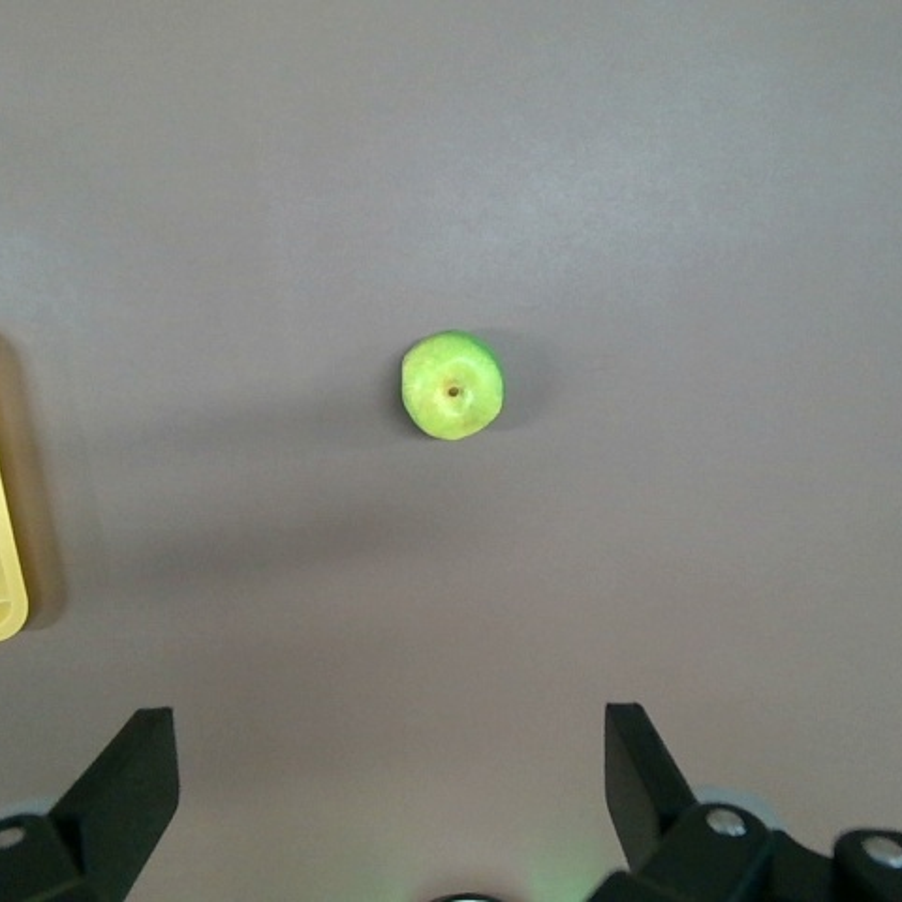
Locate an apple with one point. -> x=450, y=389
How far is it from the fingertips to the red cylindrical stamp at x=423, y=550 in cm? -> no red cylindrical stamp in this image
